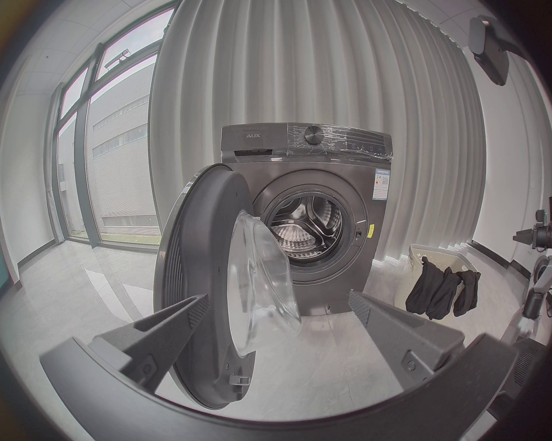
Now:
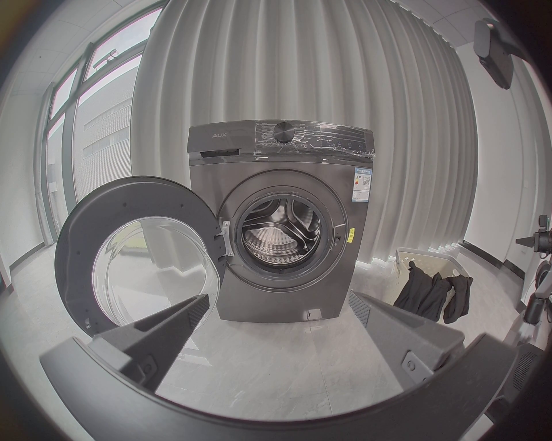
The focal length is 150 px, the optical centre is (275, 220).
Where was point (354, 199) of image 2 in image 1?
[374, 197]
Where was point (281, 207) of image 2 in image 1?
[302, 205]
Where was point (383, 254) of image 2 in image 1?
[395, 253]
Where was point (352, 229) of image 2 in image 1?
[372, 225]
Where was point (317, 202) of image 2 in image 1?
[341, 200]
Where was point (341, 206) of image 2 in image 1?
[363, 204]
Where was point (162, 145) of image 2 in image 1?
[183, 144]
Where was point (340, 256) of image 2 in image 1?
[360, 251]
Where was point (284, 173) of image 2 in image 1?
[313, 173]
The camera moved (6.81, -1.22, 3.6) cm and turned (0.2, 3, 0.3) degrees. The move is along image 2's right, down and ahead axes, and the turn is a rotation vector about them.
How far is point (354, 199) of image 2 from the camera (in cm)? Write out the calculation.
Match in image 1: (374, 197)
Lens distortion: too large to triangulate
Estimated depth ≈ 44.6 cm
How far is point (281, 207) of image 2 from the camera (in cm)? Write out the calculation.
Match in image 1: (302, 205)
Lens distortion: small
With the camera's turn undone = (302, 205) rotated by (-0.2, -3, -0.3) degrees = (294, 206)
Parallax in x = 294 - 281 = 13 px
Pixels from centre = 294 - 275 = 19 px
Depth = (focal length · move right - pixels from centre · move ahead) / parallax = (150 · 6.81 - 19 · 3.6) / 13 = (1021.5 - 68.4) / 13 = 953.1 / 13 = 73.3 cm
